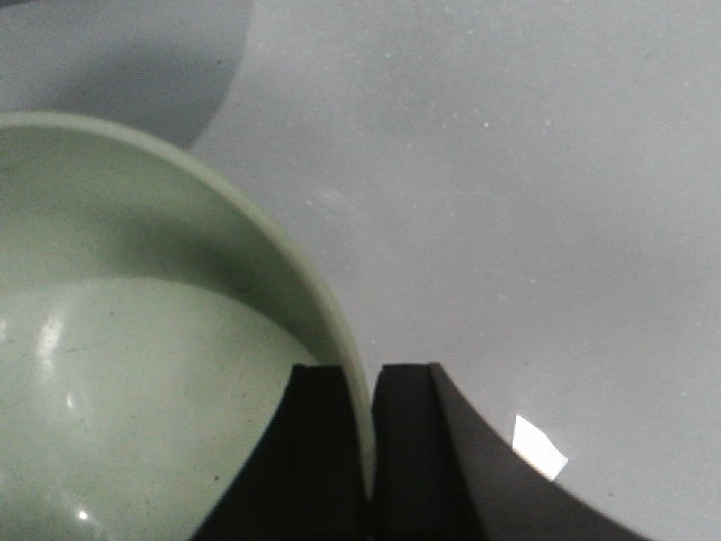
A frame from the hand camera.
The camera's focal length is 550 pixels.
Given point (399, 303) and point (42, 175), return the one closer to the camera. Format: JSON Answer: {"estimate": "point (42, 175)"}
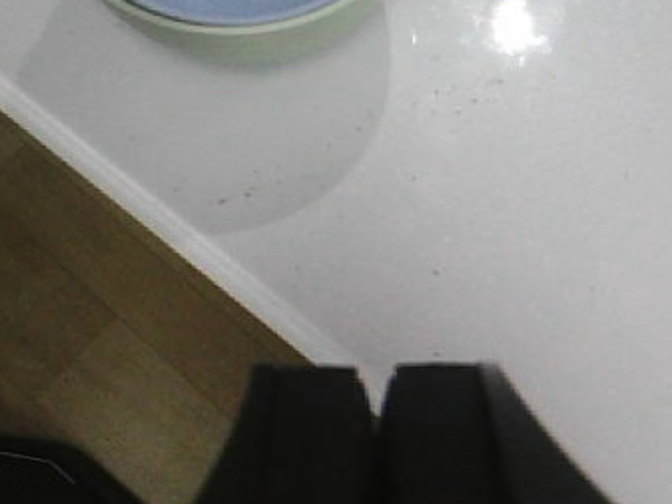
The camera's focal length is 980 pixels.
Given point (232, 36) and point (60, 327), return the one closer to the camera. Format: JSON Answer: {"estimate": "point (232, 36)"}
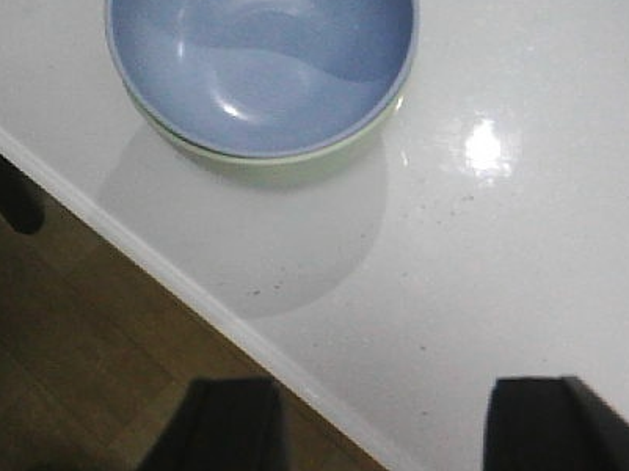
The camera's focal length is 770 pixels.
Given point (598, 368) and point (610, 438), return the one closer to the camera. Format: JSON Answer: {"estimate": "point (610, 438)"}
